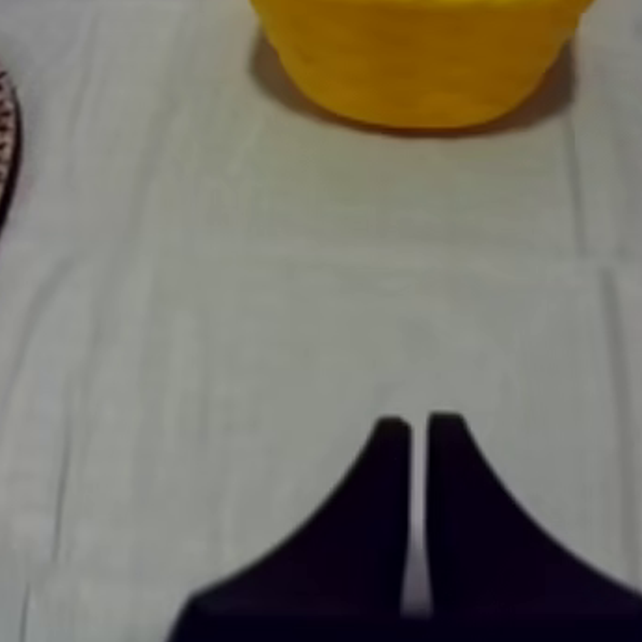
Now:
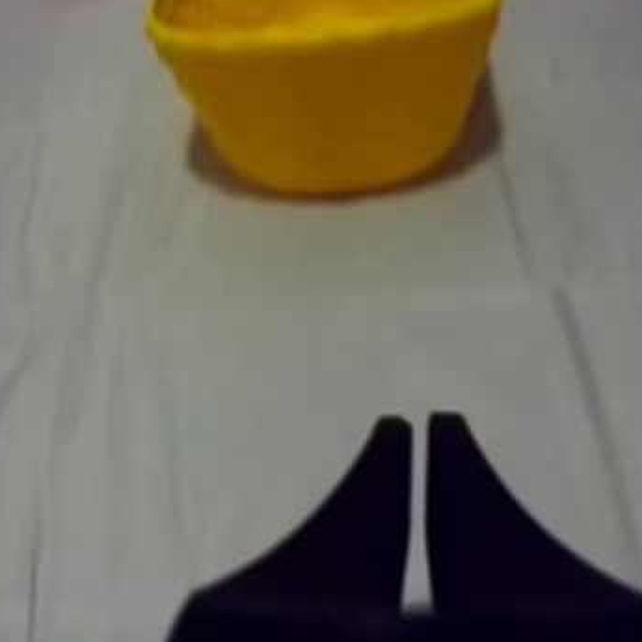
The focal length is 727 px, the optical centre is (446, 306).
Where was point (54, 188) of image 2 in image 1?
[108, 79]
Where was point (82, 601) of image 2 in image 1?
[106, 527]
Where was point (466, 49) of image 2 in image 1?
[560, 19]
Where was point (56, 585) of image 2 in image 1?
[82, 507]
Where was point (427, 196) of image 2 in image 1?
[491, 147]
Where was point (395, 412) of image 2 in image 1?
[430, 376]
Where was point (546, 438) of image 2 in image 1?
[569, 425]
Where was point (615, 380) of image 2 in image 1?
out of view
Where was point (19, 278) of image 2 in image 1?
[64, 175]
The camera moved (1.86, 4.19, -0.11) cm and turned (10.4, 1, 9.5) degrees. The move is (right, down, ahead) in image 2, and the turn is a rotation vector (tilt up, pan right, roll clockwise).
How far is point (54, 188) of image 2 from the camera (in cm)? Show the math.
In image 1: (108, 79)
Lens distortion: too large to triangulate
Depth ≈ 38.5 cm
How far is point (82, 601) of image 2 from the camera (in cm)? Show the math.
In image 1: (106, 527)
Lens distortion: too large to triangulate
Depth ≈ 23.5 cm
